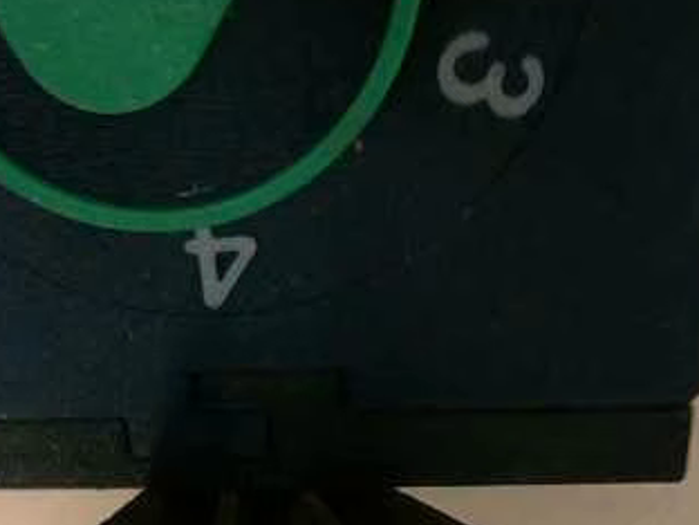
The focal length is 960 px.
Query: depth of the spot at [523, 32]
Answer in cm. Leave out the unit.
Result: 9.3
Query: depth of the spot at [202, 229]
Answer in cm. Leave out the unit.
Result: 9.7
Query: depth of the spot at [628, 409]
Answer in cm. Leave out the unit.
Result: 10.9
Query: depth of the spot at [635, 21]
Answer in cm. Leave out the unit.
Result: 9.3
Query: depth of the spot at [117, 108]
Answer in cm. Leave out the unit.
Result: 9.2
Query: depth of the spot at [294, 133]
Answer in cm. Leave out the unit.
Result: 9.4
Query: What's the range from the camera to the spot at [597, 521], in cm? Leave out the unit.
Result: 21.8
